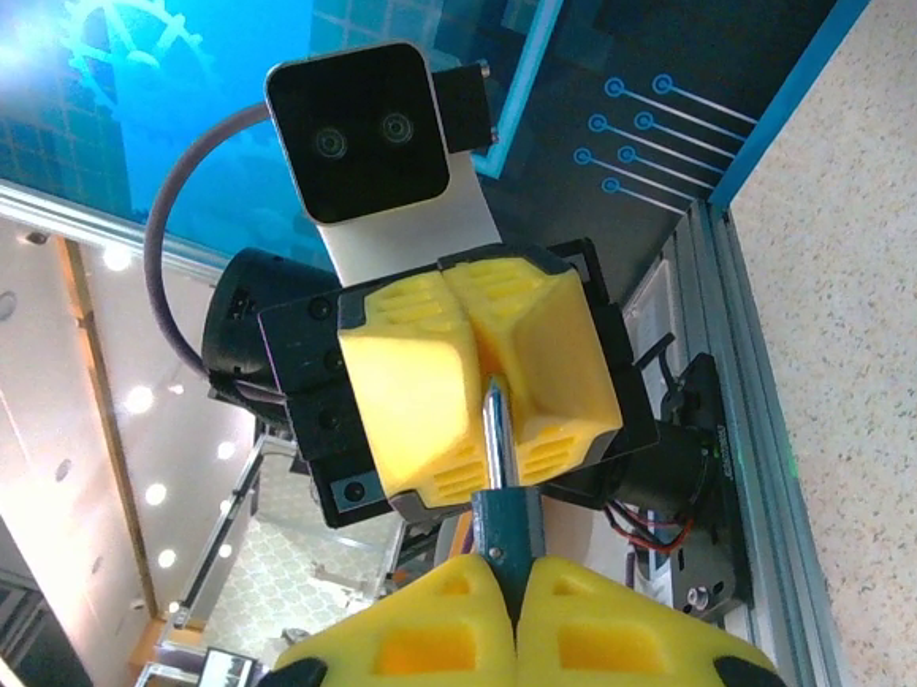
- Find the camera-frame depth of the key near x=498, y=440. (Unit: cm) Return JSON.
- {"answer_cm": 9.6}
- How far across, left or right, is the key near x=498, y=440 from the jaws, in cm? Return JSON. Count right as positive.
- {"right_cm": -0.3}
